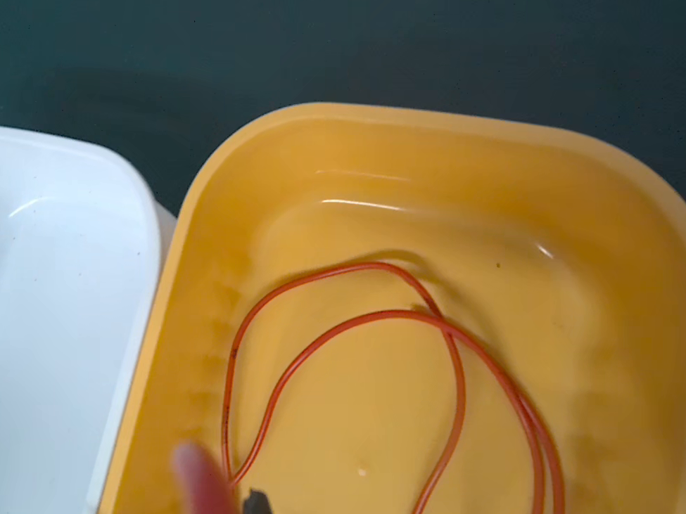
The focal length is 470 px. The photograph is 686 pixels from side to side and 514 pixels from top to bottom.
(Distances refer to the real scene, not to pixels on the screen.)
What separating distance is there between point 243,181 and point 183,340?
65 millimetres

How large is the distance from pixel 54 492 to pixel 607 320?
0.260 meters

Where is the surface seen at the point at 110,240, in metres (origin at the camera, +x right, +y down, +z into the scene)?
(-0.127, -0.009, 0.240)

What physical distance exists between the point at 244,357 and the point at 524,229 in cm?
12.8

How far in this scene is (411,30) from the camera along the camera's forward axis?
0.240m

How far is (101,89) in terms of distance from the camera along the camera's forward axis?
0.858ft

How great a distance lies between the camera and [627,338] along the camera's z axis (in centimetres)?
18.0

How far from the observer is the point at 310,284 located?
22.2cm

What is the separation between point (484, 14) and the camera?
0.237 metres

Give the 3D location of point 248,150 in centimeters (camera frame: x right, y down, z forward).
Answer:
(-3.7, -3.8, 17.7)

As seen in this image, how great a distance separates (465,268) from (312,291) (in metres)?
0.065

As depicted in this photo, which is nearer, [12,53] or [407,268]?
[407,268]

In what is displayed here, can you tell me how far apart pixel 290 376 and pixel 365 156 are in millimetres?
91

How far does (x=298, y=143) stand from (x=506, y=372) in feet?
0.385

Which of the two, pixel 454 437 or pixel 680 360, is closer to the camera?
pixel 680 360

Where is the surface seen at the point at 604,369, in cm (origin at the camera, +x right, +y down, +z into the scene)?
(8.7, 3.7, 19.2)

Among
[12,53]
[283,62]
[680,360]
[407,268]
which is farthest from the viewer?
[12,53]

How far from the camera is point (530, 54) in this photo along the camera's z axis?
23.1cm

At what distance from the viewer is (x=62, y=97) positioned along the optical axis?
0.869ft

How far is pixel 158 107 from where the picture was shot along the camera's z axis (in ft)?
0.831

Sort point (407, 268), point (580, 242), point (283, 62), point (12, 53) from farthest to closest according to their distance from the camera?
point (12, 53) > point (283, 62) > point (407, 268) > point (580, 242)

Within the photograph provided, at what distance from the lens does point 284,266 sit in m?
0.224

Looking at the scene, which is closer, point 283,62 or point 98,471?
point 98,471
